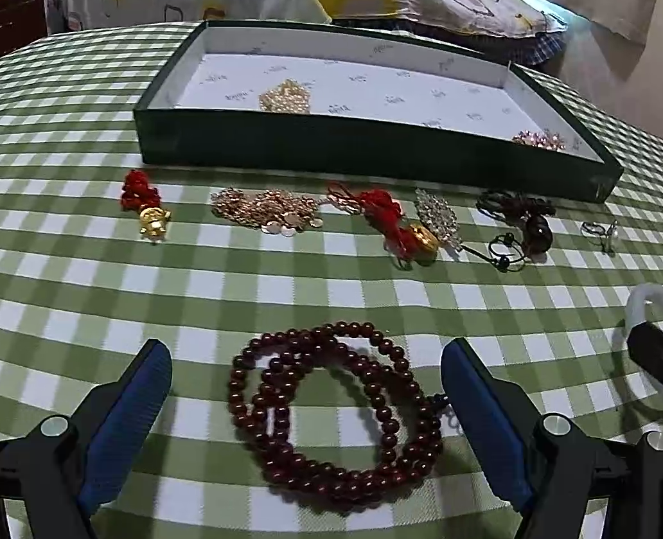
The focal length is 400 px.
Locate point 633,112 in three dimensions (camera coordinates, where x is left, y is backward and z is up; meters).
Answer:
(-1.335, -1.247, 0.642)

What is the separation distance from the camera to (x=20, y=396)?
10.6 centimetres

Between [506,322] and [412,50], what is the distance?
0.312 metres

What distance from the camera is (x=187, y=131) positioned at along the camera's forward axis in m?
0.189

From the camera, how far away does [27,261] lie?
0.477 feet

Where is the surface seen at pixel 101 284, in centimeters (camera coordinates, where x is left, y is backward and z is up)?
(9.6, -14.7, -0.8)

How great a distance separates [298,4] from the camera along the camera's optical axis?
500 mm

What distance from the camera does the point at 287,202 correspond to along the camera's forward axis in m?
0.191

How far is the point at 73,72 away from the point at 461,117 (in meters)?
0.370

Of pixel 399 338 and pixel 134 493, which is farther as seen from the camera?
pixel 399 338

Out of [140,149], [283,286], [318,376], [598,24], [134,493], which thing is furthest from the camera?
[598,24]

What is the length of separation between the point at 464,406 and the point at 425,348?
0.053 m

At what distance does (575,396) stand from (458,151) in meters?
0.146

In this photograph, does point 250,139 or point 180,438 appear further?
point 250,139

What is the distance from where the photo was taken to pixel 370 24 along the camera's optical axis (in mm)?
604

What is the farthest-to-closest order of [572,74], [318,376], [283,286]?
[572,74]
[283,286]
[318,376]

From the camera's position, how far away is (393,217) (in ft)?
0.614

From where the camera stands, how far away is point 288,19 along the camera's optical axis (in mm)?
517

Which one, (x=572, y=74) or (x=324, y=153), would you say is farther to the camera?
(x=572, y=74)

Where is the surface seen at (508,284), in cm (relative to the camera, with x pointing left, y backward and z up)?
(-8.8, -18.3, -0.8)

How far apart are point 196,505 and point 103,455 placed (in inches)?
1.88

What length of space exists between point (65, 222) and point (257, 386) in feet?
0.424

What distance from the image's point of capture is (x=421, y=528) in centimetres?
10.4
